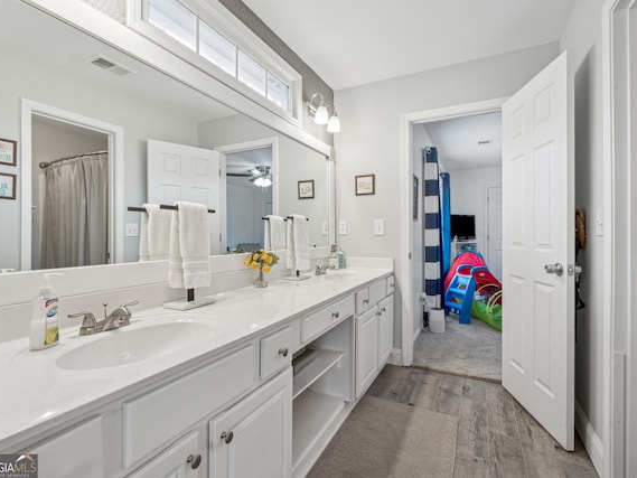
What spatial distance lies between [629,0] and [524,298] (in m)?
1.59

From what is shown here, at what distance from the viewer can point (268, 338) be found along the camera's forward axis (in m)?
1.11

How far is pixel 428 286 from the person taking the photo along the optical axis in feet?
12.3

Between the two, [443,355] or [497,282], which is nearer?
[443,355]

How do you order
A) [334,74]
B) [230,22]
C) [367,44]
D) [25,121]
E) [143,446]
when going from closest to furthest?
1. [143,446]
2. [25,121]
3. [230,22]
4. [367,44]
5. [334,74]

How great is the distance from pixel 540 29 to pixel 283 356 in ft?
8.67

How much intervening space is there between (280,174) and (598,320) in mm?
2027

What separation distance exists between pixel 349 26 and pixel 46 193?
1.99 metres

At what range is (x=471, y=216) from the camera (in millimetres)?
6225

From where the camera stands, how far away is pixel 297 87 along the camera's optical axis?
2.43m

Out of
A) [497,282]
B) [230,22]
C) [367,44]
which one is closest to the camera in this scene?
[230,22]

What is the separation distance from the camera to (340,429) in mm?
1819

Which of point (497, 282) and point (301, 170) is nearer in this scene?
point (301, 170)

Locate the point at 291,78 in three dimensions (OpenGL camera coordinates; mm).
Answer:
(-200, 1215, -2384)

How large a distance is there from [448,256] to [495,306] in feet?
3.90

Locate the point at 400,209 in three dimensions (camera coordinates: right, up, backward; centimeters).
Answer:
(71, 25, -268)

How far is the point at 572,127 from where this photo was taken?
1646mm

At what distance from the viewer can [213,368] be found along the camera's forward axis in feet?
2.88

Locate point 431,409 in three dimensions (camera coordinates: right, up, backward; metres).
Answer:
(0.74, -1.11, -2.03)

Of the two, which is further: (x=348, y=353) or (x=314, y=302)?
(x=348, y=353)

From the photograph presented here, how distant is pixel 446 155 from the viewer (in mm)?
5299

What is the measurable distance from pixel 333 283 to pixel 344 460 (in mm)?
939

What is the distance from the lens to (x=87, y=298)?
1.10 metres
